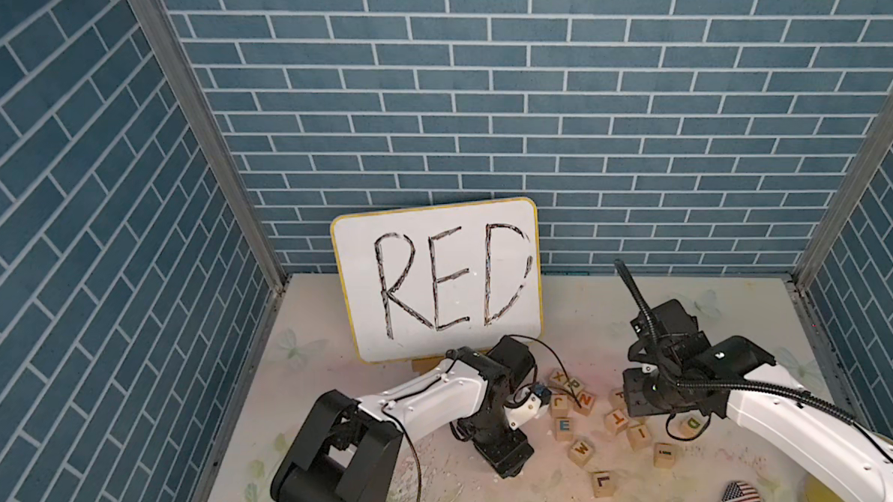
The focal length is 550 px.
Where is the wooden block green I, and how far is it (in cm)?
(664, 452), 93.8 cm
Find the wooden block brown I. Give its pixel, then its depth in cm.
(639, 435), 96.0 cm
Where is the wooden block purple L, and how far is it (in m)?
(603, 483), 0.897 m
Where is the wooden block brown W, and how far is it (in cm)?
(579, 450), 93.7 cm
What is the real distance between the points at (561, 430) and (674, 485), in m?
0.209
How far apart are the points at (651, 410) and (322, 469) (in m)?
0.435
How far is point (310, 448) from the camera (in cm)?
52.2
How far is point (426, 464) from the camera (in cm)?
95.1
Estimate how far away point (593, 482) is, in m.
0.919
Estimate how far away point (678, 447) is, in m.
0.972
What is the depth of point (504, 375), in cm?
71.0
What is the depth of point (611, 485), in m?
0.898
